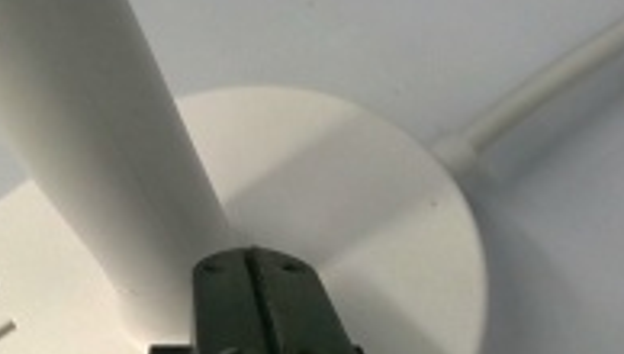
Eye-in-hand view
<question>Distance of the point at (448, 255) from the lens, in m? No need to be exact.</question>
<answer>The depth is 0.12 meters.</answer>
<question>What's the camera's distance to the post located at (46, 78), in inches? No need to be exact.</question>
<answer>Approximately 3 inches.</answer>
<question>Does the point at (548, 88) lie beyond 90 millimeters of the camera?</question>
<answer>Yes</answer>
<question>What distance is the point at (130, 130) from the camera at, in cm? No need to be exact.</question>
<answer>About 8 centimeters from the camera.</answer>
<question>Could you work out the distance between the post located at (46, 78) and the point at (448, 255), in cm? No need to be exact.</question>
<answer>I get 7 centimeters.</answer>
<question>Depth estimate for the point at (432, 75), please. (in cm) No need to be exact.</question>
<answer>Roughly 19 centimeters from the viewpoint.</answer>
